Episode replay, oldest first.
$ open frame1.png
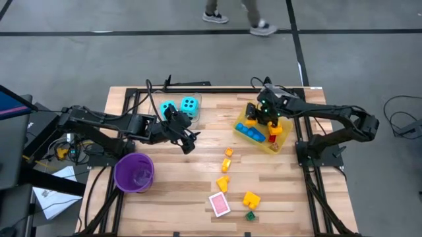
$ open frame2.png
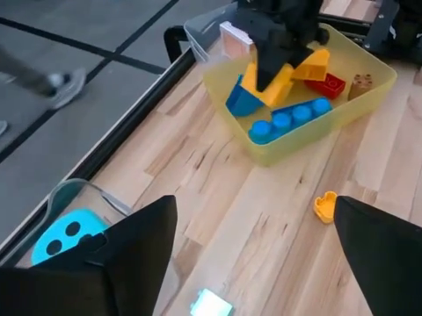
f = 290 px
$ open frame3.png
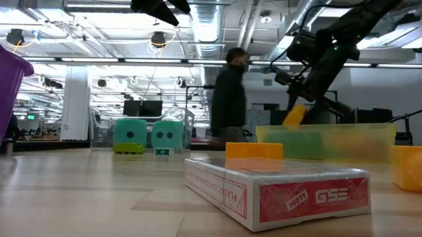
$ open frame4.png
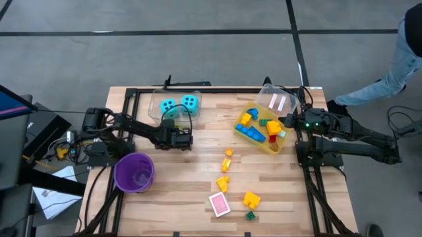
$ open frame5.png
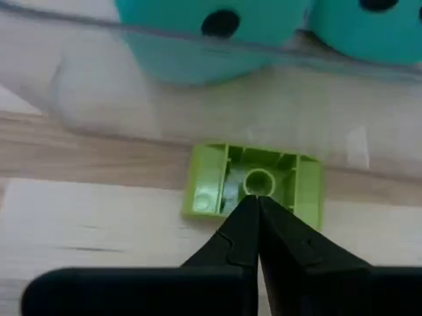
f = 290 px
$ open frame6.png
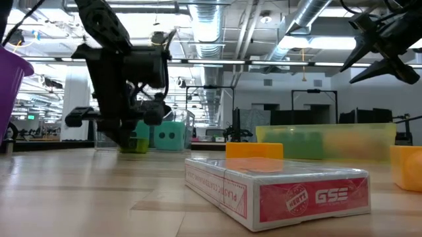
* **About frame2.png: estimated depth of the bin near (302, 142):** 0.4 m
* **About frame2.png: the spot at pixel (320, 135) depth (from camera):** 0.4 m
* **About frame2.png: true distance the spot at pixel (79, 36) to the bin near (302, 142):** 2.4 m
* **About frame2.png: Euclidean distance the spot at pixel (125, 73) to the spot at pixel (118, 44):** 0.4 m
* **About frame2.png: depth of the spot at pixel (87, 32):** 2.3 m
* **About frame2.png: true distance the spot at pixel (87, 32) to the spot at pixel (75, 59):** 0.3 m
